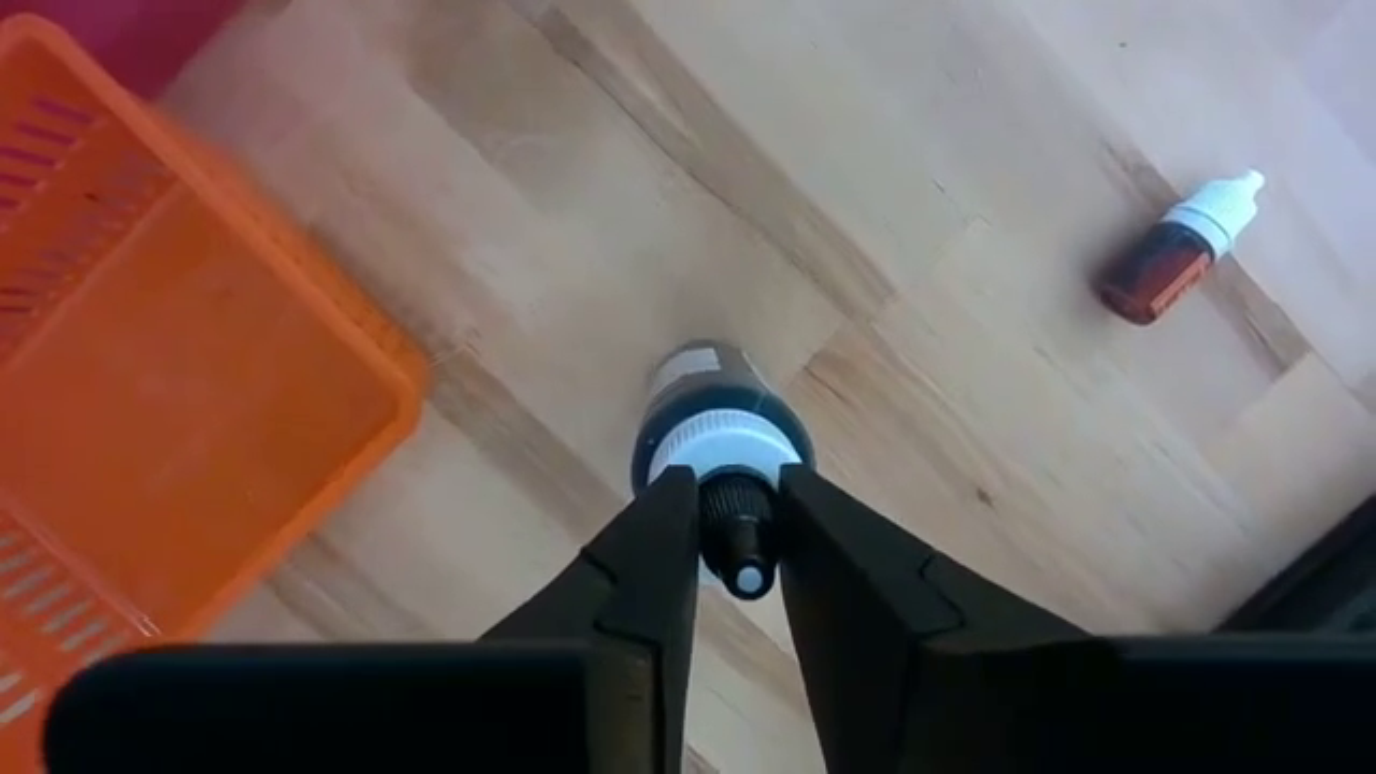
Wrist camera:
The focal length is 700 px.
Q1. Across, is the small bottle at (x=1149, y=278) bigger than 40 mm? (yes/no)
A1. no

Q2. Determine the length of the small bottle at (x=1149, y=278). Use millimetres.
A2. about 51 mm

